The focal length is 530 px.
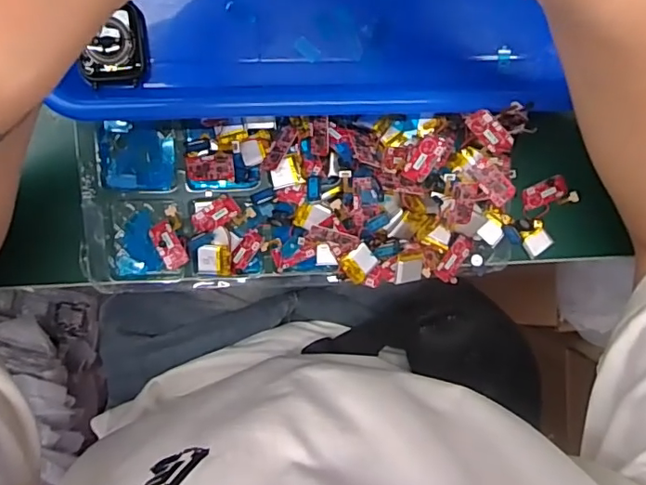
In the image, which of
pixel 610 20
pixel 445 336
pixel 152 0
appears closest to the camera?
pixel 610 20

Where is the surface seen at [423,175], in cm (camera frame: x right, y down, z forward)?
(5.9, -3.9, 31.0)

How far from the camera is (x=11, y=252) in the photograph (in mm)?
328

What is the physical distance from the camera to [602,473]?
257 mm

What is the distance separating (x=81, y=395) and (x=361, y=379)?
590mm

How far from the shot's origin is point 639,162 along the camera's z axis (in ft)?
0.877

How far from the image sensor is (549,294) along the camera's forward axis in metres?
0.801

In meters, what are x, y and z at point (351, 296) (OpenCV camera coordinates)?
(0.027, 0.053, 0.514)

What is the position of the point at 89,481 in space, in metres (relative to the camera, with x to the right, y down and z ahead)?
(-0.121, 0.124, 0.276)

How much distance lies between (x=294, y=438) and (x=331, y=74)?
8.23 inches

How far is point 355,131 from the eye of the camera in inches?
12.24

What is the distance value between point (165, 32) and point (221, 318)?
25.1cm

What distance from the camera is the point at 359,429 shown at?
11.89 inches

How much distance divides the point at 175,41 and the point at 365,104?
4.56 inches

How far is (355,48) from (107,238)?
0.187m

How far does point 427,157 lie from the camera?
0.311 m

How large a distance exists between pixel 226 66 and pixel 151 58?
0.137ft

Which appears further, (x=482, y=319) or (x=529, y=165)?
(x=482, y=319)

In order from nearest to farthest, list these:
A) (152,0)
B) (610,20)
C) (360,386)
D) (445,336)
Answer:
(610,20) < (152,0) < (360,386) < (445,336)

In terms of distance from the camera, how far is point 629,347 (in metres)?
0.287

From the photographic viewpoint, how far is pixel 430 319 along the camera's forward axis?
0.449 meters

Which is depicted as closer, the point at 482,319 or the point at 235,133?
the point at 235,133

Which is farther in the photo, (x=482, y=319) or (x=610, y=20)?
(x=482, y=319)
